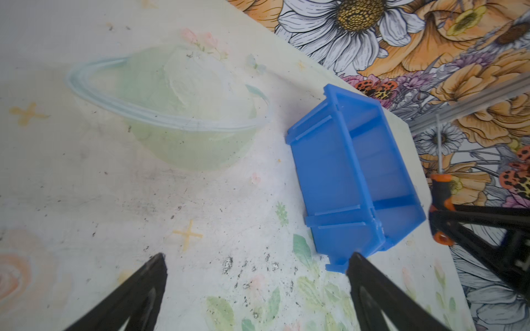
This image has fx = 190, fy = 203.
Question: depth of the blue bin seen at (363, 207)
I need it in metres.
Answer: Around 0.226 metres.

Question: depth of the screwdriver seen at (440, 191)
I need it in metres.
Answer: Around 0.226 metres.

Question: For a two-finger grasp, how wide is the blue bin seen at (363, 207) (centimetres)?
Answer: 18.0 centimetres wide.

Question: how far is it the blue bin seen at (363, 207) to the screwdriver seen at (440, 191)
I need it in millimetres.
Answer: Around 96 millimetres, point to point.

